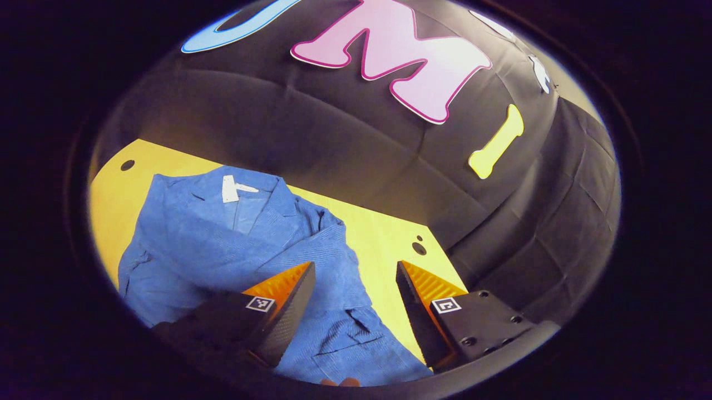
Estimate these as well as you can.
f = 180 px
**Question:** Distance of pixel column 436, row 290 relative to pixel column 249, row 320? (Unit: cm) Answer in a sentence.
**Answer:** Taking depth into account, pixel column 249, row 320 and pixel column 436, row 290 are 10.7 cm apart.

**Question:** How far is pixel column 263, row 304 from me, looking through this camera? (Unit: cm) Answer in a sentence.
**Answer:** Looking through the camera, pixel column 263, row 304 is about 7.0 cm away.

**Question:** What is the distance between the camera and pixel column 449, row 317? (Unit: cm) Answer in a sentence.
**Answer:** In this image, the depth of pixel column 449, row 317 is roughly 5.9 cm.

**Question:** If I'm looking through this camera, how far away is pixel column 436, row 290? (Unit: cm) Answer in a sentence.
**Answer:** In camera coordinates, pixel column 436, row 290 has a depth of 9.1 cm.

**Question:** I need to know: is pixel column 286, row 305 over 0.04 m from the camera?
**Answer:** yep

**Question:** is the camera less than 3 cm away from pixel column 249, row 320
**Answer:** nope

